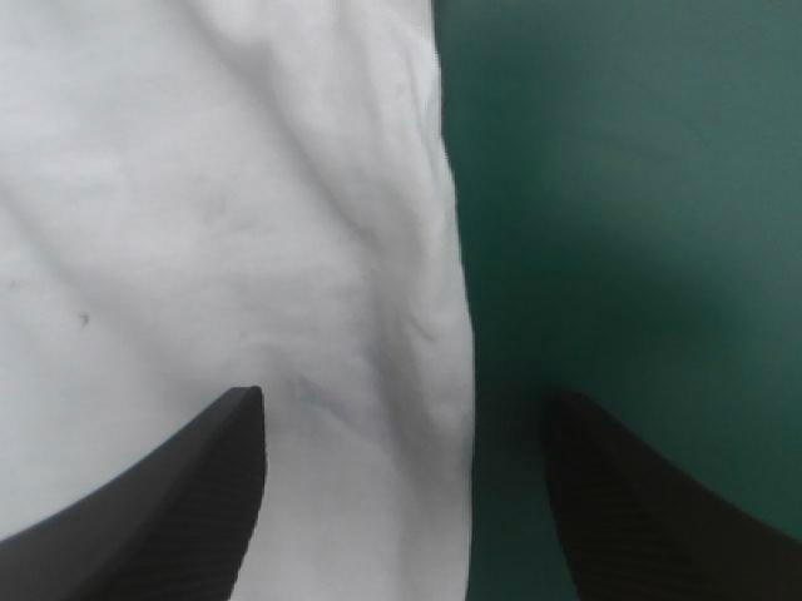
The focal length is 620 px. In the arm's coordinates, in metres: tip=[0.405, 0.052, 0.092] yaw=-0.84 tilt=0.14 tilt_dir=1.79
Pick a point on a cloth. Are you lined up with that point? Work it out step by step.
Cloth: pixel (227, 190)
Going straight down, the gripper lands at: (409, 417)
Error right in the image ≈ -0.036 m
Error up in the image ≈ 0.047 m
Image right, in the arm's axes = (cos(yaw), sin(yaw)) = (cos(-0.84), sin(-0.84)) = (0.667, -0.745)
Image up, in the arm's axes = (-sin(yaw), cos(yaw)) = (0.745, 0.667)
Move = error right · image right + error up · image up = -0.036 · (0.667, -0.745) + 0.047 · (0.745, 0.667) = (0.011, 0.058) m
New position = tip + move = (0.405, 0.052) + (0.011, 0.058) = (0.416, 0.110) m
Length of the move = √(0.011² + 0.058²) = 0.059 m
Lined up (within 0.02 m)? 0.059 ≥ 0.02, so no
